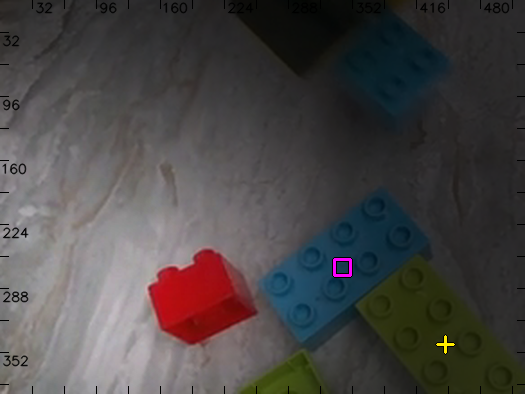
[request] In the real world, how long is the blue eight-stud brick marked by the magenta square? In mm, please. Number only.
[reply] 63
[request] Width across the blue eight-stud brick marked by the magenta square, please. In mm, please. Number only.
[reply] 31
